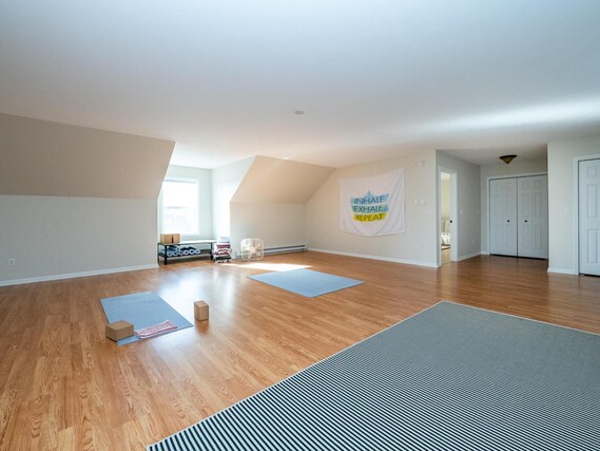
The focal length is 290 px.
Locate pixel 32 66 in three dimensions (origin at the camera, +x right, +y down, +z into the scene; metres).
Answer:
(-2.37, -1.41, 2.71)

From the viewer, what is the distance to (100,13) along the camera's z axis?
1.99 meters

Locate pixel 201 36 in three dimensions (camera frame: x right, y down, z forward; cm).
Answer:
(-73, -141, 223)

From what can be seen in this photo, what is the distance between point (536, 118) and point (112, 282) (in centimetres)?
703

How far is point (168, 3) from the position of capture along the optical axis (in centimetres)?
189

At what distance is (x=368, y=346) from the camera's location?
8.23 feet

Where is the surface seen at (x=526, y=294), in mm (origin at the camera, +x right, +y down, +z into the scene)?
(3170, 956, 3982)

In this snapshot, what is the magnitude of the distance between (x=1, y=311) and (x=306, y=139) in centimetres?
473

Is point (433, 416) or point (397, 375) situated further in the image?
point (397, 375)

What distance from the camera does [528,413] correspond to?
1619 millimetres

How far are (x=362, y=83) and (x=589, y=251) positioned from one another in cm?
520

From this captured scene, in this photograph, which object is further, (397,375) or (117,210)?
(117,210)

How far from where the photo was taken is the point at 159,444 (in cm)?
150

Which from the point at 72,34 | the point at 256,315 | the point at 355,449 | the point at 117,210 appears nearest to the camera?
the point at 355,449

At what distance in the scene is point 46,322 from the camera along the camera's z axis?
3243 mm

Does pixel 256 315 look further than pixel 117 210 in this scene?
No

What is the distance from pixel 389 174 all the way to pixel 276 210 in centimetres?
339

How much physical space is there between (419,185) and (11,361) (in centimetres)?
648

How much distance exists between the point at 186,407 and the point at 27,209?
5452 mm

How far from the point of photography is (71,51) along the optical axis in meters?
2.46

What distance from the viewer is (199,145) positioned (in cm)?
566

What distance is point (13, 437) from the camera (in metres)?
1.58

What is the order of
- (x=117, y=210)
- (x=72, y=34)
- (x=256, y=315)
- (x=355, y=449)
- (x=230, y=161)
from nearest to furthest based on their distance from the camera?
(x=355, y=449) < (x=72, y=34) < (x=256, y=315) < (x=117, y=210) < (x=230, y=161)
